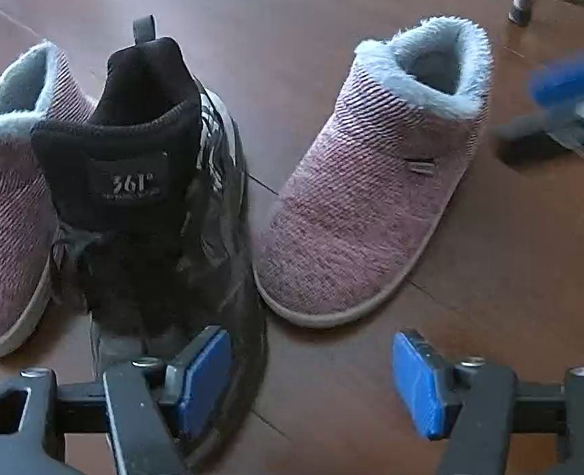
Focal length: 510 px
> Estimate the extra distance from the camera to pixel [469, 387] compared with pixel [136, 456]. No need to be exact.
Around 3 cm deeper.
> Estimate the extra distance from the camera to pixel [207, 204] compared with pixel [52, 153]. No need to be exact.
Around 6 cm deeper.
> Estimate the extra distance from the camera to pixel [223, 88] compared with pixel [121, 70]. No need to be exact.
Around 16 cm deeper.
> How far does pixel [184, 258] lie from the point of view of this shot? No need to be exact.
Estimated at 30 cm.
